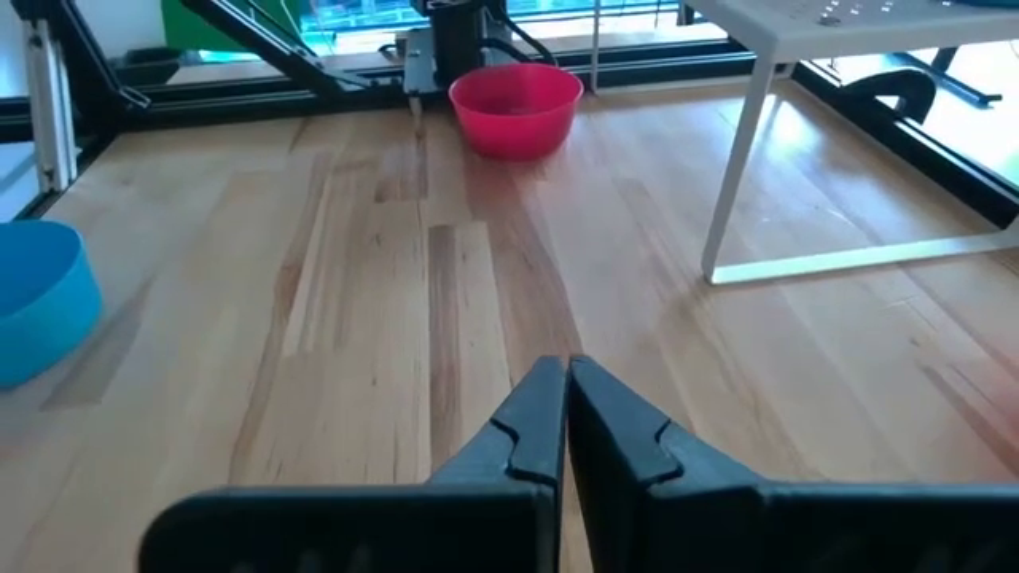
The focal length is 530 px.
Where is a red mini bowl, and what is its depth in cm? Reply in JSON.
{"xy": [515, 101], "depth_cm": 51.5}
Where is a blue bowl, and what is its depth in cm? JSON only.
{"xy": [51, 300], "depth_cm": 29.0}
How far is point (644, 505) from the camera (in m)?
0.061
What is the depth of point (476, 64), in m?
0.543
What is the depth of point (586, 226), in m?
0.391
